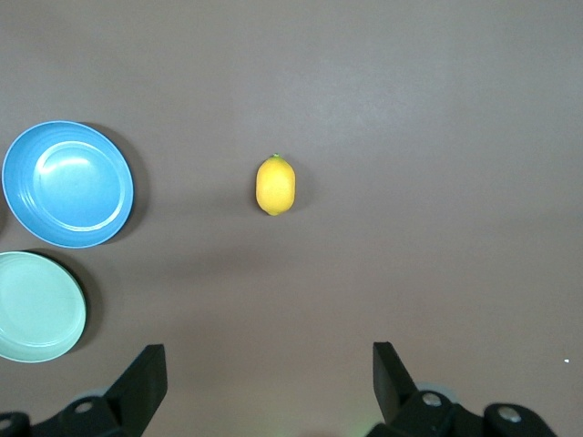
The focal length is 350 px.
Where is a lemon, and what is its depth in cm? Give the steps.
Location: (276, 177)
Opposite edges: (275, 154), (275, 215)
Span in the image = 215 - 154 = 61 px
Physical span ≈ 9.3 cm
Distance = focal length × physical span / span in the image = 350 × 9.3 / 61 = 53.4 cm
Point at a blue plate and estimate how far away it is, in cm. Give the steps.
Location: (67, 184)
Opposite edges: (67, 121), (67, 247)
Span in the image = 247 - 121 = 126 px
Physical span ≈ 20.0 cm
Distance = focal length × physical span / span in the image = 350 × 20.0 / 126 = 55.6 cm
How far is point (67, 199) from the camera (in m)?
0.568
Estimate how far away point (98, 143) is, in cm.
55.0
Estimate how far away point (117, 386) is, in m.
0.115
